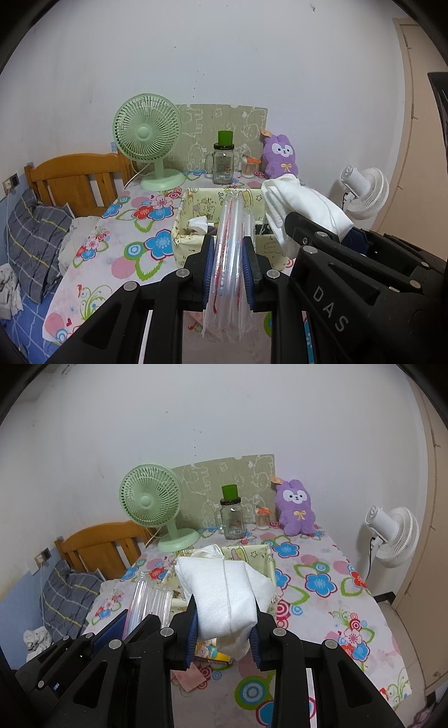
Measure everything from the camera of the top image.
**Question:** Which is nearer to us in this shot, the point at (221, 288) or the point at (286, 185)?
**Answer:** point at (221, 288)

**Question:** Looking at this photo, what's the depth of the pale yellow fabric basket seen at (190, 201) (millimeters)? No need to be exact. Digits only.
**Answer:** 359

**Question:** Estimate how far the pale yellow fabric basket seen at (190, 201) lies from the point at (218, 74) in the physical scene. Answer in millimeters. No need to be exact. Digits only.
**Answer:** 511

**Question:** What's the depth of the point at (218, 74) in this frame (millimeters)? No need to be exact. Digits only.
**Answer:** 541

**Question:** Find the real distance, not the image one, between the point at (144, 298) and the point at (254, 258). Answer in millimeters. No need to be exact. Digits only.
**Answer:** 61

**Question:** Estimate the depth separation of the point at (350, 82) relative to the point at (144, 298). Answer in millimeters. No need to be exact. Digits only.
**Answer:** 496

